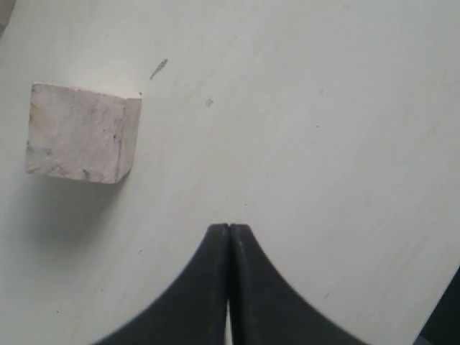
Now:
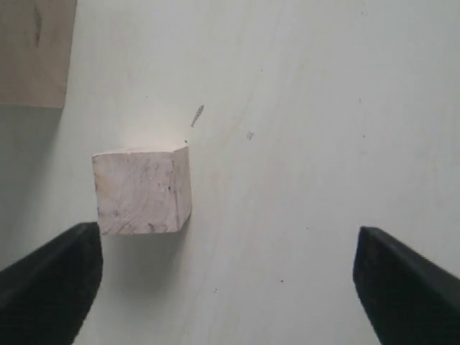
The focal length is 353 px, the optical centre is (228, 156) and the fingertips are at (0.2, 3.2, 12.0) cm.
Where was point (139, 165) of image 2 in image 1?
[85, 105]
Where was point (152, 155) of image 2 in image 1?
[103, 97]
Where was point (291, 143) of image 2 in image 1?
[247, 119]
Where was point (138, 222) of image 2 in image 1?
[72, 166]
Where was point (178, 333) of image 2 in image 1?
[91, 289]
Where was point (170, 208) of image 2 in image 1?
[111, 158]
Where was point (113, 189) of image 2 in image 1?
[49, 125]
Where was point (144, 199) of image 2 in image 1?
[84, 143]
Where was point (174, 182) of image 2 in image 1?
[121, 132]
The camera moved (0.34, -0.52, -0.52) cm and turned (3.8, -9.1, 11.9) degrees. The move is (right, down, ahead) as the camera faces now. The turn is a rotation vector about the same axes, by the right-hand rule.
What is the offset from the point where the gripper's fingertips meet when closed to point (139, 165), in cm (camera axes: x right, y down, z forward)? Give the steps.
Match in image 1: (85, 105)
Lens distortion: small
Corrected for the turn = (85, 105) rotated by (-3.8, 9.1, -11.9) degrees = (142, 154)
Shift in y = 154 - 165 = -11 px
Pixels from centre = 154 - 156 = -2 px
Depth = (focal length × move down - pixels from centre × move ahead) / shift = (353 × (-0.52) - (-2) × (-0.52)) / (-11) = (-183.56 - 1.04) / (-11) = -184.6 / (-11) = 16.8 cm
Right of the camera = (x - centre x) × depth / focal length = (139 - 228) × 16.8 / 353 = -4.2 cm
Down from the camera = (y - centre y) × depth / focal length = (165 - 156) × 16.8 / 353 = 0.4 cm
Offset = (right, down, depth) - fingertips = (-4.2, 0.4, 16.8) - (0.2, 3.2, 12.0) = (-4.4, -2.8, 4.8) cm
Would closing now pinch that exact spot? no
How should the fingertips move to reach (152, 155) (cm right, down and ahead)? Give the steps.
Match in image 1: (103, 97)
Lens distortion: small
Corrected for the turn = (103, 97) rotated by (-3.8, 9.1, -11.9) degrees = (157, 143)
Shift in y = 143 - 155 = -12 px
Pixels from centre = 143 - 156 = -13 px
Depth = (focal length × move down - pixels from centre × move ahead) / shift = (353 × (-0.52) - (-13) × (-0.52)) / (-12) = (-183.56 - 6.76) / (-12) = -190.32 / (-12) = 15.9 cm
Right of the camera = (x - centre x) × depth / focal length = (152 - 228) × 15.9 / 353 = -3.4 cm
Down from the camera = (y - centre y) × depth / focal length = (155 - 156) × 15.9 / 353 = 0.0 cm
Offset = (right, down, depth) - fingertips = (-3.4, 0.0, 15.9) - (0.2, 3.2, 12.0) = (-3.6, -3.2, 3.9) cm
Would closing now pinch that exact spot? no
